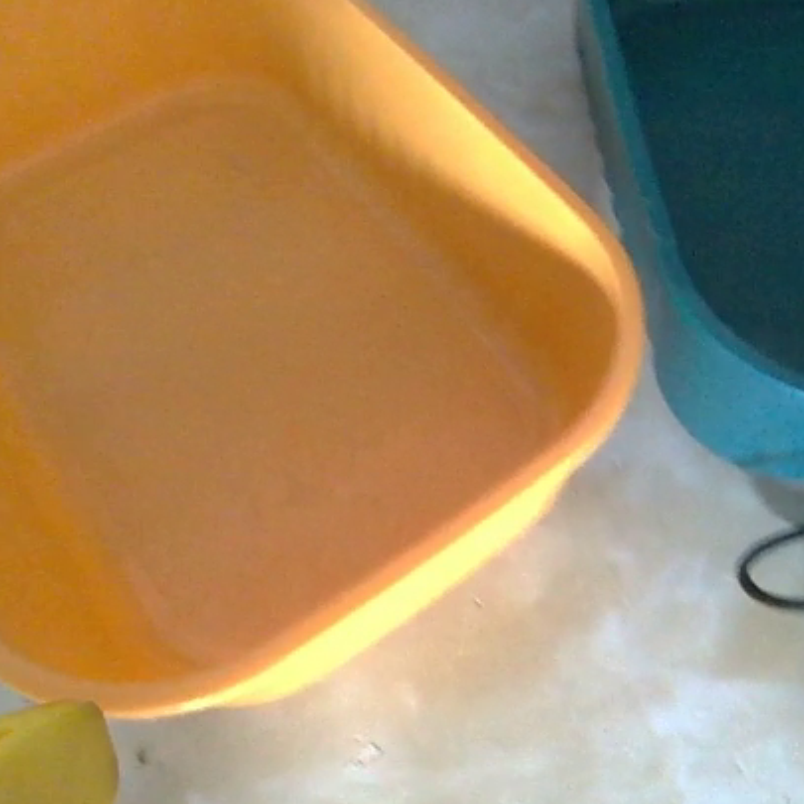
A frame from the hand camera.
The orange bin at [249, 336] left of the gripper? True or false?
true
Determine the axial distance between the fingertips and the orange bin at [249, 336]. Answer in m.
0.171
